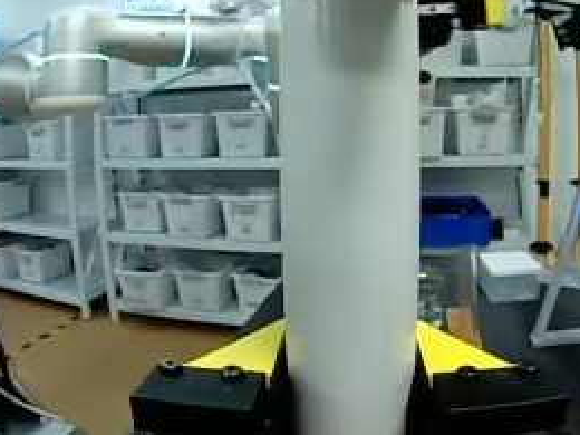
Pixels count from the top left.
Q1. Is pixel x=228, y=121 less than 5 ft from the camera?
A1. no

Q2. At what distance from the camera does pixel x=498, y=295 appear? I need it in feet. Number only.
A2. 2.7

Q3. Does pixel x=65, y=271 lie farther from the camera than the white pipette at pixel x=353, y=237?
A3. yes

Q4. What is the true 3D distance from pixel x=228, y=121 to the white pipette at pixel x=353, y=237? I need it in feet. Number only.
A4. 7.4

Q5. Is pixel x=81, y=143 farther from the camera than pixel x=21, y=427, or is it the other way around?
A5. pixel x=81, y=143

Q6. Compute the norm of the vector from pixel x=81, y=143 to pixel x=498, y=295. I need it in feet. Number only.
A6. 9.1

Q7. Length of the straight line joining pixel x=65, y=271 and pixel x=445, y=143? I need it in feet. Number only.
A7. 8.7

